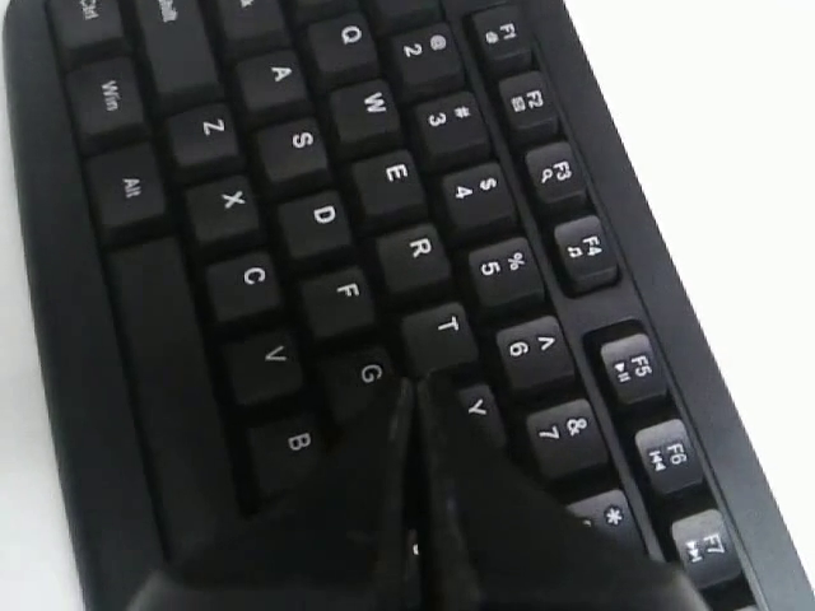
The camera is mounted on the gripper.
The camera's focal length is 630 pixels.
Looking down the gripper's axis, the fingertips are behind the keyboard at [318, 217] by 1.7 in.
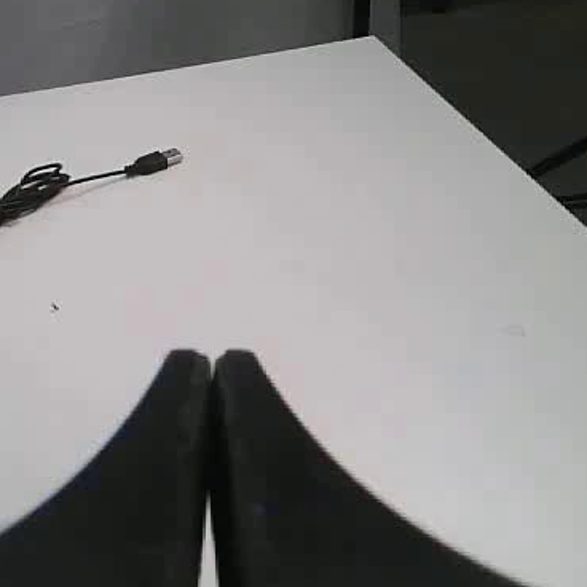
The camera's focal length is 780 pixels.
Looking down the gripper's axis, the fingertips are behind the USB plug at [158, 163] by 15.9 in.
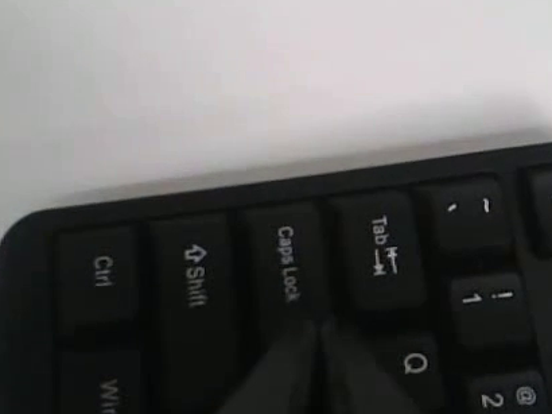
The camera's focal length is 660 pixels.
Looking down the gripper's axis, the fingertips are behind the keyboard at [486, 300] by 0.7 in.
